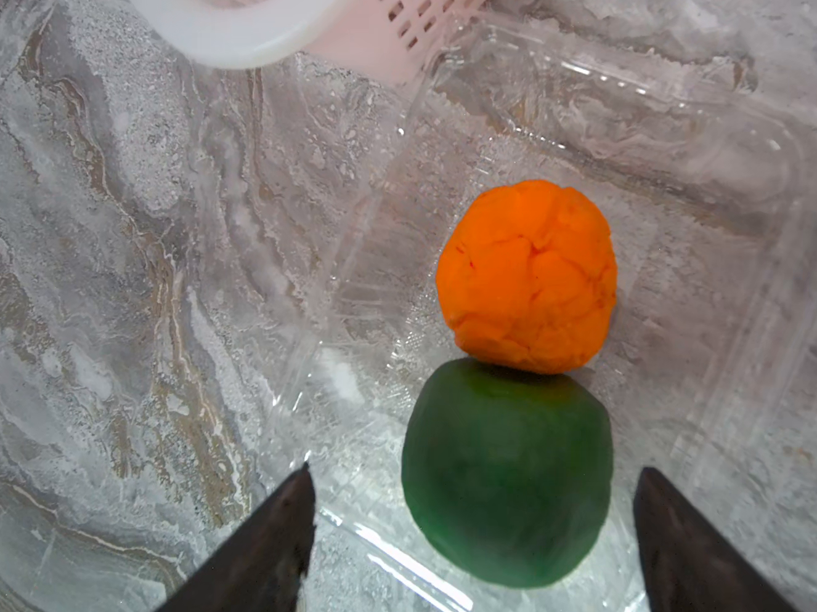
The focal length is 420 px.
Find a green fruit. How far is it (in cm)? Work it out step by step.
Position in the image: (506, 450)
Edge pixels: (402, 456), (609, 494)
Span in the image = √((609 - 402)² + (494 - 456)²) = 210 px
True span ≈ 6.2 cm
Distance from the camera = focal length × true span / span in the image = 420 × 6.2 / 210 = 12.4 cm
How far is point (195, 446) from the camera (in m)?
0.217
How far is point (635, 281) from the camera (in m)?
0.177
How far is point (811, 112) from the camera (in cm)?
16.8
